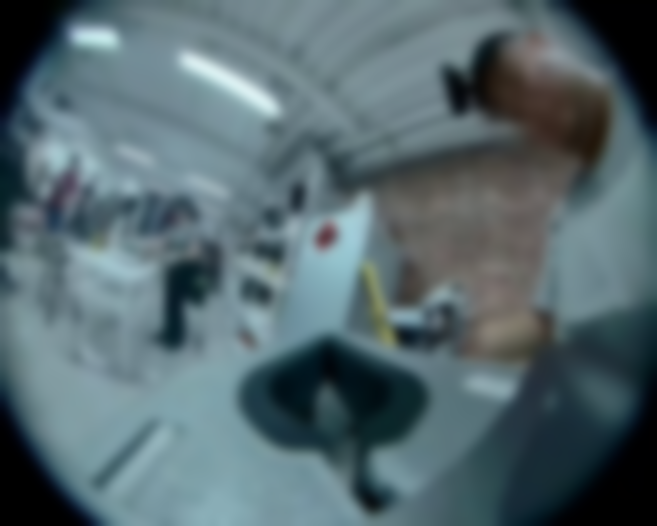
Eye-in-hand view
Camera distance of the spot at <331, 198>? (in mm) 1347 mm.
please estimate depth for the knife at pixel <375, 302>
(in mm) 233 mm.
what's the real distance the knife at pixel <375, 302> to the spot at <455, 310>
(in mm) 139 mm.
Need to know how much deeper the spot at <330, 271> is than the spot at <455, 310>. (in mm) 566 mm.
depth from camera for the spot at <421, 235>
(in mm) 1077 mm.
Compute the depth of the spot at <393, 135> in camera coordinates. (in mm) 1178 mm.
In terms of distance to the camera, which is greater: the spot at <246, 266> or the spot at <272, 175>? The spot at <272, 175>.
